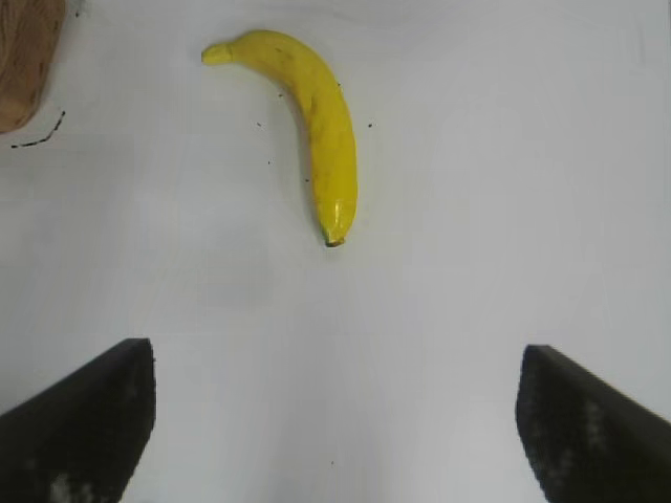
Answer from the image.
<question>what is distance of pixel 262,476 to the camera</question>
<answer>37.2 cm</answer>
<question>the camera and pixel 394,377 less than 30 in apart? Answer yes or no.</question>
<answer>yes</answer>
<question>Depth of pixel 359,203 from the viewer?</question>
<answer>41.7 cm</answer>
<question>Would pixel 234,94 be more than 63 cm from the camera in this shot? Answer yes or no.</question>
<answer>no</answer>
